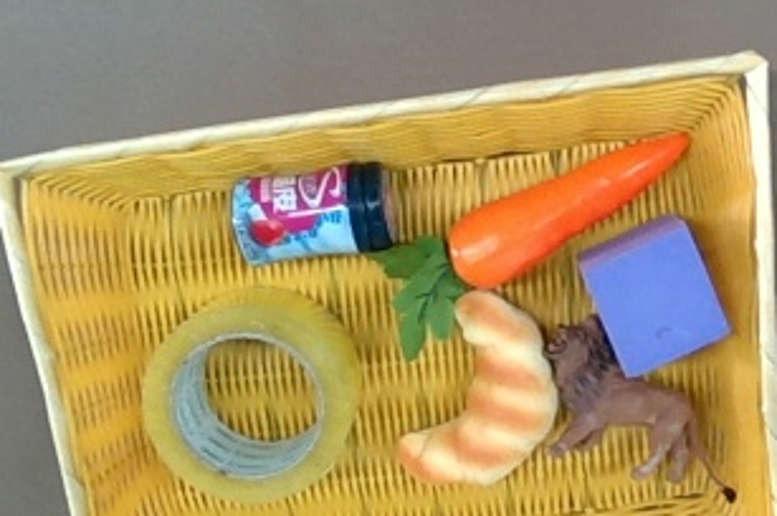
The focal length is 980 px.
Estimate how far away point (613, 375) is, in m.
0.540
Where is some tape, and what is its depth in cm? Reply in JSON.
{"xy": [251, 393], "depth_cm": 57.5}
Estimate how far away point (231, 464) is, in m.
0.540
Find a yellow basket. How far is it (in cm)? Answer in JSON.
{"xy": [59, 340], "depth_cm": 51.8}
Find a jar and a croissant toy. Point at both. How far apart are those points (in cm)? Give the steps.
Jar: at (312, 213), depth ≈ 50.4 cm
Croissant toy: at (489, 393), depth ≈ 54.4 cm
Offset in the image plane ≈ 13.2 cm
Depth offset = 54.4 - 50.4 = 4.0 cm
Straight-line distance = √(offset in the image plane² + depth offset²) = √(13.2² + 4.0²) = 13.8 cm
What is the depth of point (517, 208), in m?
0.521
